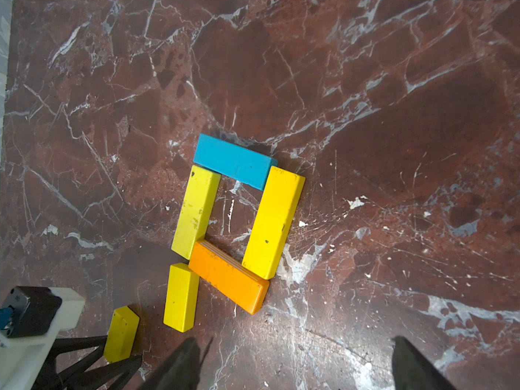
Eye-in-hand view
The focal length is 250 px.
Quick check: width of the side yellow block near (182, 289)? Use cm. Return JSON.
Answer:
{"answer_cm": 3.3}
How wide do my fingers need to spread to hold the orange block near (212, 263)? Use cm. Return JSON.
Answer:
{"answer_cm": 3.2}
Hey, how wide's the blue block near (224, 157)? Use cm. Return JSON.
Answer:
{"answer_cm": 2.9}
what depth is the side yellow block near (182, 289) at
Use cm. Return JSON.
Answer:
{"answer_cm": 26.1}
